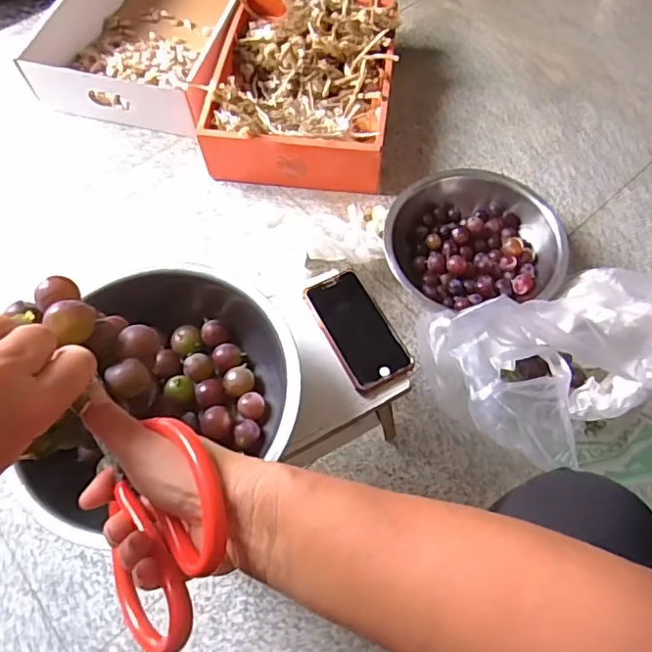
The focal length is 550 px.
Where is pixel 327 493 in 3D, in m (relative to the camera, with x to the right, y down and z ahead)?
(0.001, 0.078, 0.259)

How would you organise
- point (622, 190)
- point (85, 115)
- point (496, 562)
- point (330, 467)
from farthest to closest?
point (85, 115) > point (622, 190) > point (330, 467) > point (496, 562)

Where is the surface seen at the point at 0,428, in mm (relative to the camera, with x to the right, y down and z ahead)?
(-141, 44, 248)

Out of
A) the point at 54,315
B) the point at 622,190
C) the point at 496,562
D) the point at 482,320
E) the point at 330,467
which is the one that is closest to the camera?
the point at 496,562

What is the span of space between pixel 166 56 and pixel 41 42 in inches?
8.57

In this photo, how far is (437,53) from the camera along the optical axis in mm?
1106

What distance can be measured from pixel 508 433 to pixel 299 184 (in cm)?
55.2

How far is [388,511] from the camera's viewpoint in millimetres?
252

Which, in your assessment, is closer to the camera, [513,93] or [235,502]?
[235,502]

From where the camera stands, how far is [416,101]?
106.0cm

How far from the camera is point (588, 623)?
20.3cm

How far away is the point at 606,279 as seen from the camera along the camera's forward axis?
74.7 cm

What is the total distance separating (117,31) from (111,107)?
239 millimetres

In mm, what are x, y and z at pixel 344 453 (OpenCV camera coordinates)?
(25, 170, 742)

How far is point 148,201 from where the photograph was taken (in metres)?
0.965

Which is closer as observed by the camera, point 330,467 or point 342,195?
point 330,467

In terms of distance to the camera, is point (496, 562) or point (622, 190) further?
point (622, 190)

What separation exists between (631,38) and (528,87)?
1.011 ft

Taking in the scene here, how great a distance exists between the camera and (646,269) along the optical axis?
857 mm

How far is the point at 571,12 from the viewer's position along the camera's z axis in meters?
1.180

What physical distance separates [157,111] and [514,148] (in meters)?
0.666

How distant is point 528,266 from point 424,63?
0.540m

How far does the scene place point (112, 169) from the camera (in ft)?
3.263
